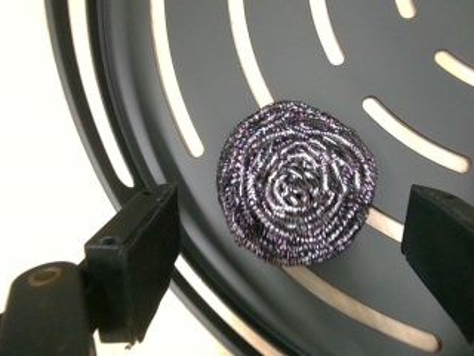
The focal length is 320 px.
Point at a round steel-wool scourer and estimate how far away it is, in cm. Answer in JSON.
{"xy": [296, 181], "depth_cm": 11.1}
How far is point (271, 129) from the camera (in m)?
0.12
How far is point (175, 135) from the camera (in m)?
0.16
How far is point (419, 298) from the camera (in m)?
0.14
